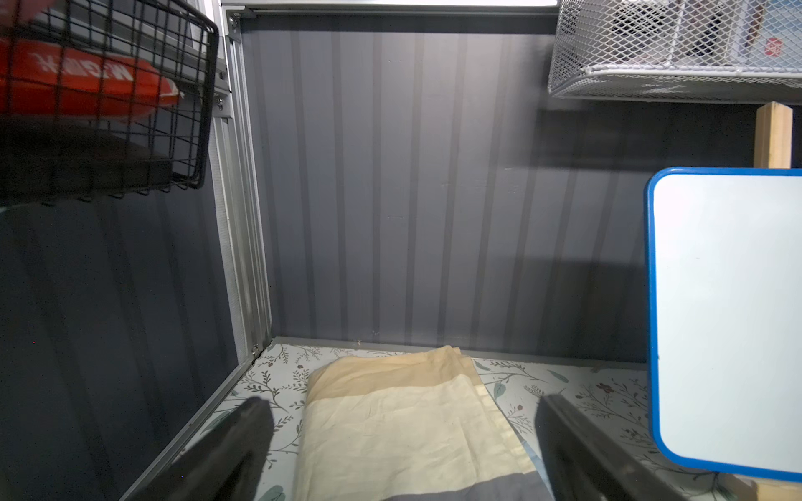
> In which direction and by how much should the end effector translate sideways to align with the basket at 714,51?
right: 28.9 centimetres
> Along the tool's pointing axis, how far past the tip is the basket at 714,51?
24.5 centimetres
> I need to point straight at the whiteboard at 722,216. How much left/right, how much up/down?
right: 25.6 centimetres, up: 1.0 centimetres
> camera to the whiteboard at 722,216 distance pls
22.2 centimetres
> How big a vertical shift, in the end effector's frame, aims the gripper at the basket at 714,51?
up: 12.5 centimetres
